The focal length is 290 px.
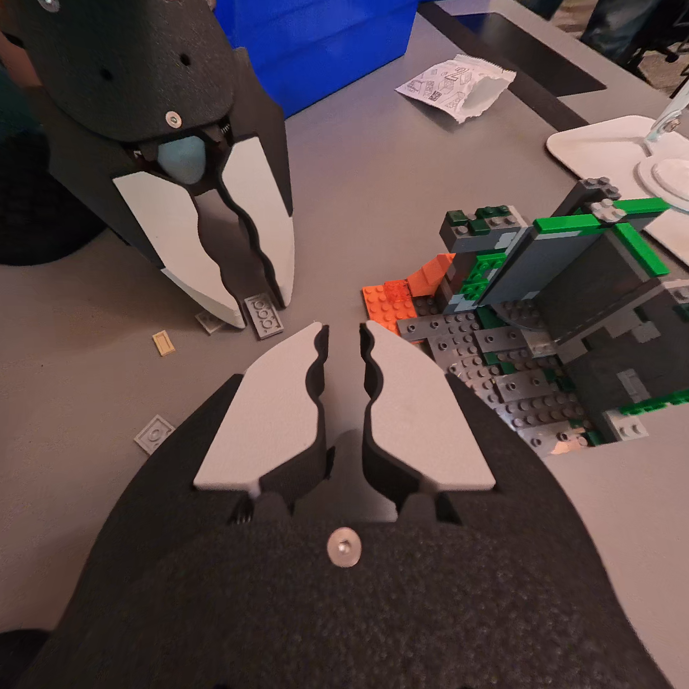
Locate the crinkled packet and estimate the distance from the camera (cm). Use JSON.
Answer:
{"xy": [458, 85], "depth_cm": 30.6}

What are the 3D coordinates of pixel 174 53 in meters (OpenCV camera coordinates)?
(-0.069, -0.118, 0.117)

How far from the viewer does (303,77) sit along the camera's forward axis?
0.285 meters

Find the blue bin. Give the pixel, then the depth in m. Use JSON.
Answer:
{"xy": [317, 48], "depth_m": 0.276}

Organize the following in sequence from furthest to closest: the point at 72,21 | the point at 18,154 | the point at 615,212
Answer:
1. the point at 18,154
2. the point at 615,212
3. the point at 72,21

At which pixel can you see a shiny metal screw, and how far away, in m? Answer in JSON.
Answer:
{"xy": [343, 547], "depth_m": 0.052}

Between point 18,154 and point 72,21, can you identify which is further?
point 18,154

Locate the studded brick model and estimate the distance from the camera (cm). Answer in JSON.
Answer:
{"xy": [522, 354], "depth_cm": 18.5}

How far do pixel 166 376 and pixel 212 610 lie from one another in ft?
0.516

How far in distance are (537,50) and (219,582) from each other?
2.154 ft

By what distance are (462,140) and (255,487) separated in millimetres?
368

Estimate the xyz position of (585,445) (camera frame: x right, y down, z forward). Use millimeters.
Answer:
(135, 57, 162)

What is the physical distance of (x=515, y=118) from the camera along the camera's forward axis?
1.069 feet

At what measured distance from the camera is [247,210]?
6.10 inches

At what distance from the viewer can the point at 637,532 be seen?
14.8cm

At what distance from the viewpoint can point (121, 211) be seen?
0.423 feet

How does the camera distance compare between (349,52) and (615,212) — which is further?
(349,52)

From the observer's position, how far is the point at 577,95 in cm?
35.8

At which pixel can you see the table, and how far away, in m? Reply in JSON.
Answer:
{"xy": [373, 186], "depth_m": 0.261}

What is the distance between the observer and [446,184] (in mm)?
268

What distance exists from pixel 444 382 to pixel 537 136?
36.8 centimetres

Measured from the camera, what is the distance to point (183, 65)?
0.120 m
